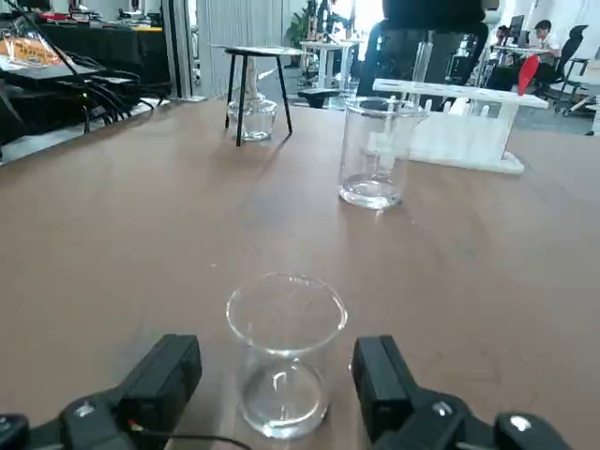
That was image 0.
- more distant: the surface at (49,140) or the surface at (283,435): surface at (49,140)
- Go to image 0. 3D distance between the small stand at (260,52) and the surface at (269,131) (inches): 5
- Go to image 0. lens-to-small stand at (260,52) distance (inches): 19
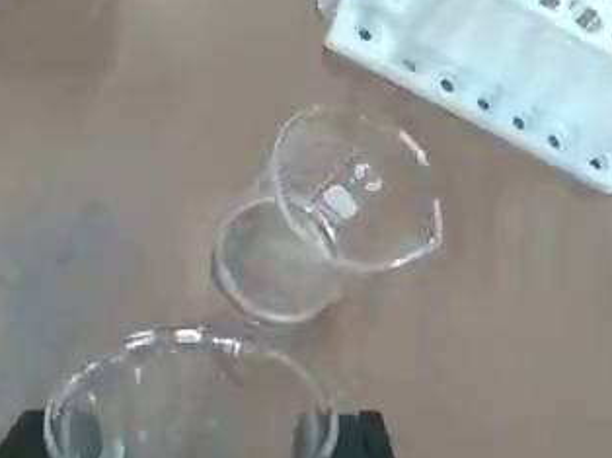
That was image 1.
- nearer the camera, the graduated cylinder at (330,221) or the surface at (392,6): graduated cylinder at (330,221)
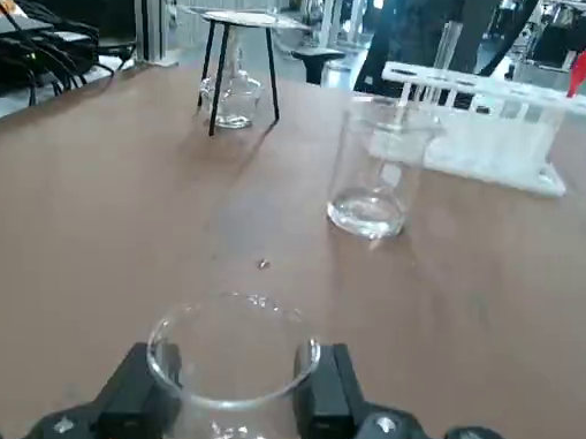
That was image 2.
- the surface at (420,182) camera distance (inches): 19
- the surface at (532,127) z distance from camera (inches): 19
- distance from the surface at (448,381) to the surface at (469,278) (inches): 4
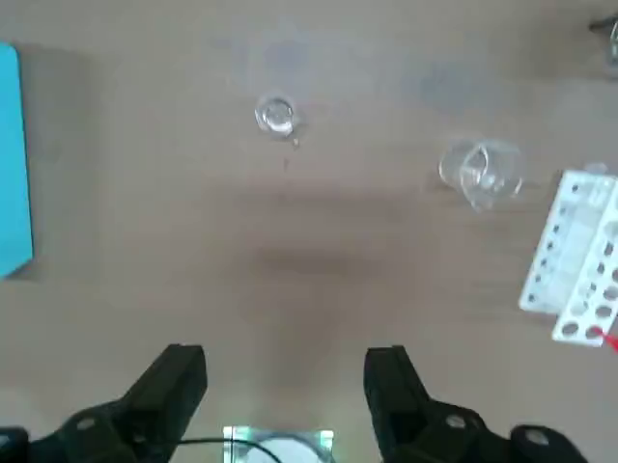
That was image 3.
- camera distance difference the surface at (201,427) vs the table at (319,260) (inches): 4
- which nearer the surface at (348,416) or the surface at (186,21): surface at (186,21)
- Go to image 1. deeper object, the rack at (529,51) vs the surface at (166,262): rack at (529,51)
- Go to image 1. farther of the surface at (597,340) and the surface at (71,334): surface at (597,340)
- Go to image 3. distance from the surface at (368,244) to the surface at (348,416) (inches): 13
